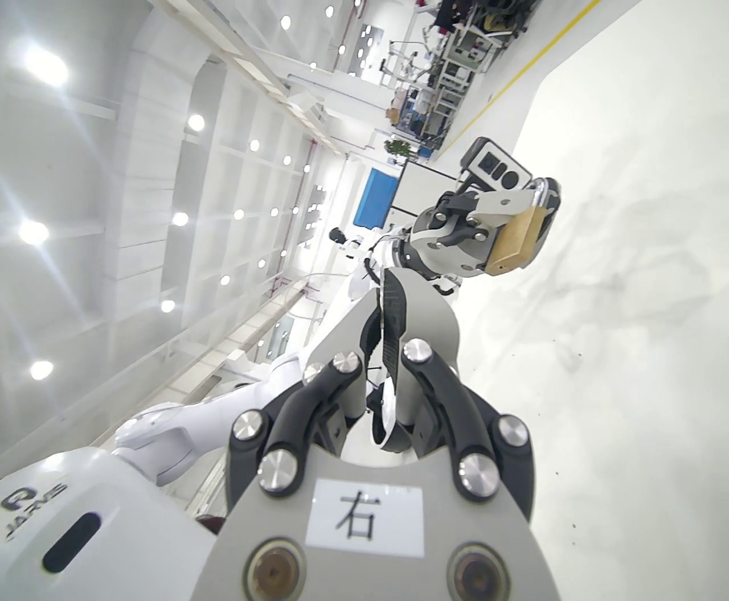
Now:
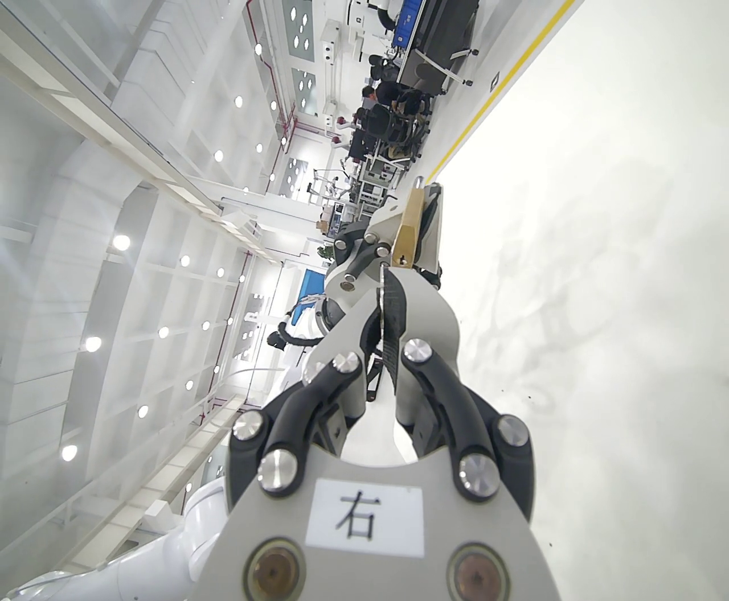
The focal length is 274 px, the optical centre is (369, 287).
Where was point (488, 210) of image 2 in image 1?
[602, 136]
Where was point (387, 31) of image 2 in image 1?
out of view
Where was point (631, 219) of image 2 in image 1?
out of view
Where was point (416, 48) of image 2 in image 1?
out of view
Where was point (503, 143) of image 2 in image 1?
[644, 51]
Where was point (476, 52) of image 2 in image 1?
out of view
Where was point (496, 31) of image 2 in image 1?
out of view
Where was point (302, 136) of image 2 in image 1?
out of view
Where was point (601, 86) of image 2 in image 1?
out of view
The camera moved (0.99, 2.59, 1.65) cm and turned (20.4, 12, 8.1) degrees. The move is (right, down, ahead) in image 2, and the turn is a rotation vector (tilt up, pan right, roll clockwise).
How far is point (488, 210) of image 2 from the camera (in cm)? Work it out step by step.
In image 1: (602, 136)
Lens distortion: too large to triangulate
Depth by eye: about 37.4 cm
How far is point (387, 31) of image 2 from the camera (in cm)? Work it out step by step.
In image 1: out of view, so can't triangulate
Depth by eye: about 333.2 cm
